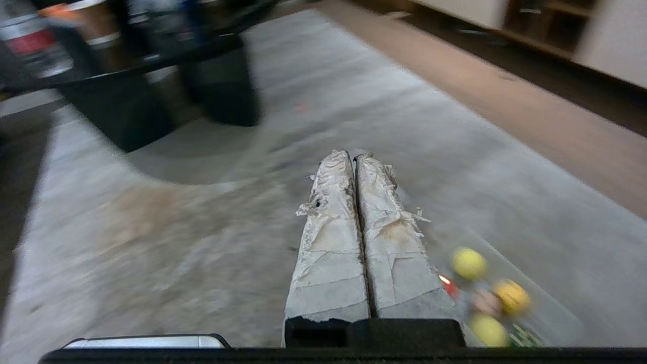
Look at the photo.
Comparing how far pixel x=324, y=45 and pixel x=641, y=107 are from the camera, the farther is pixel x=324, y=45.
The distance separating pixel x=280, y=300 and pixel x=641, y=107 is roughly 1358 mm.
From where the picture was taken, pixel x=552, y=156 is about 991 mm away.
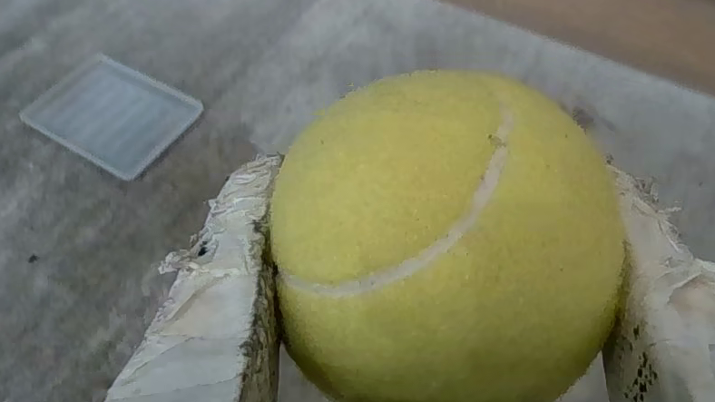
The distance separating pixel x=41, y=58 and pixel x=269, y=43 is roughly 435 mm.
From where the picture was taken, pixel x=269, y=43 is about 1104 mm away.
